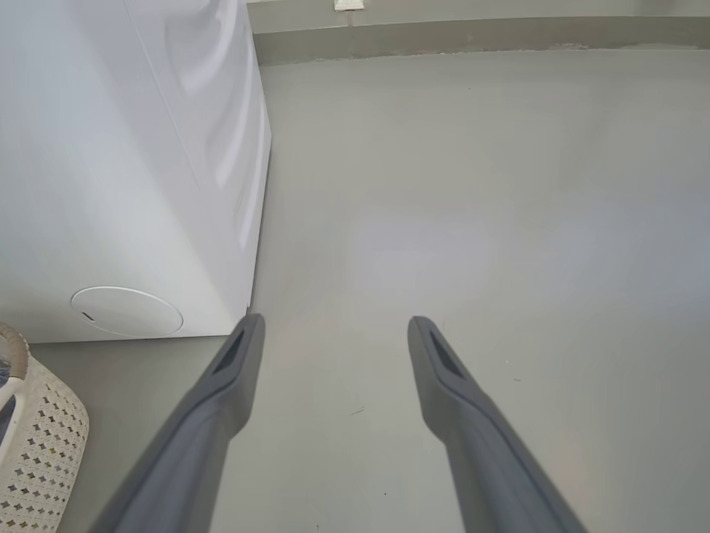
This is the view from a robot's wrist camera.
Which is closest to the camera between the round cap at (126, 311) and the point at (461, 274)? The round cap at (126, 311) is closer to the camera.
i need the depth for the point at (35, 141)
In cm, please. 19.7 cm.
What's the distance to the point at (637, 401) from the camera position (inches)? The point at (637, 401) sits about 15.0 in away.
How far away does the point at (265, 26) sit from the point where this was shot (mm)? Estimated at 783 mm.
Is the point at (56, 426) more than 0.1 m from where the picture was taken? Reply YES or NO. YES.
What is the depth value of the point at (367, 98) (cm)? It's 75.5 cm away.
